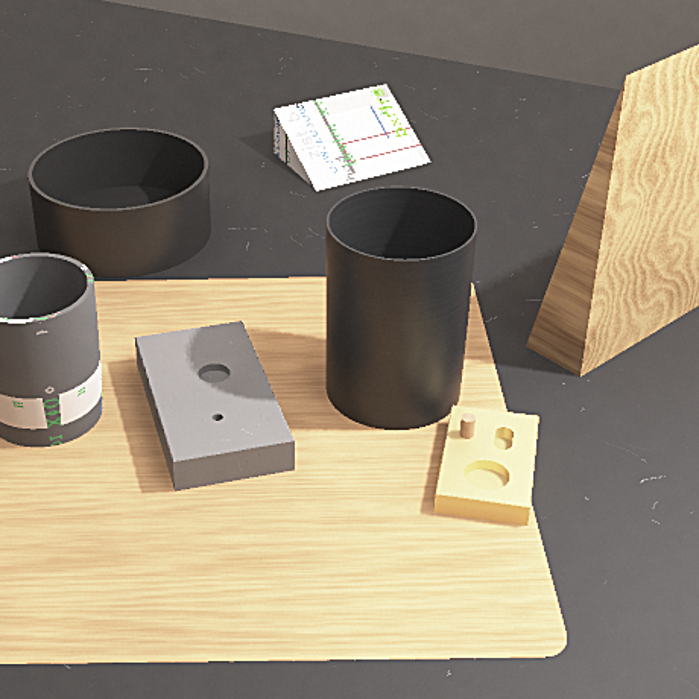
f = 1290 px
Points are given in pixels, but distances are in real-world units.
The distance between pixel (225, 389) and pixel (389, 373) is 8.5 cm.
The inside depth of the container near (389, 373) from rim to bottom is 9.8 cm.
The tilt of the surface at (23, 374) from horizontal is 89°.
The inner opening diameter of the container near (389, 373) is 7.1 cm.
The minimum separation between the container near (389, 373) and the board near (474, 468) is 0.4 cm.
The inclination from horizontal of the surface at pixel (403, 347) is 89°.
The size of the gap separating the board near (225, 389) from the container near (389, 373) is 3.3 cm.
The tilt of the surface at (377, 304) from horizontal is 90°.
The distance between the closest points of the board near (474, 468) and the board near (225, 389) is 7.1 cm.
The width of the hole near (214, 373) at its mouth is 1.7 cm.
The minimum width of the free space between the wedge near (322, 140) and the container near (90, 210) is 8.0 cm.
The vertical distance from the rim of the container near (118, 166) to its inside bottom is 4.2 cm.
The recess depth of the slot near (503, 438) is 0.7 cm.
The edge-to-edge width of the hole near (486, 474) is 2.2 cm.
